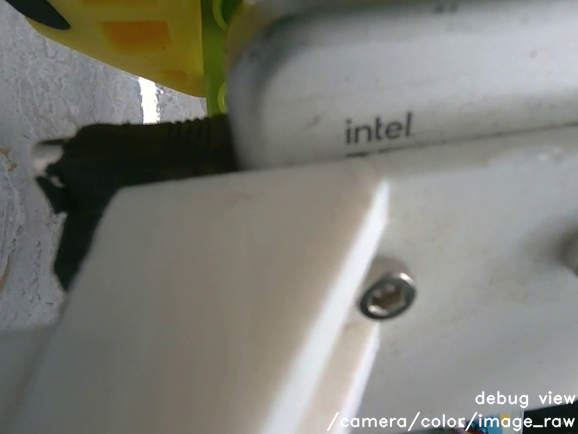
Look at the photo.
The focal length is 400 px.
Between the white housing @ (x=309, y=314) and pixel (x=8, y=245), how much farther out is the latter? 0.167 m
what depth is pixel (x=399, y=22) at 0.029 m
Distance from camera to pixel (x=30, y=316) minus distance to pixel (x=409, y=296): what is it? 0.169 m
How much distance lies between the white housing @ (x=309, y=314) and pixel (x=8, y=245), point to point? 0.217 m
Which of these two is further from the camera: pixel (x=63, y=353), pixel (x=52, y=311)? pixel (x=52, y=311)
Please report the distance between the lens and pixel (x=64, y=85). 0.204 m
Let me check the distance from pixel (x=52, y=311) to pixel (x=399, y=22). 0.233 m
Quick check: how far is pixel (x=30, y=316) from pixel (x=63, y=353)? 0.215 m
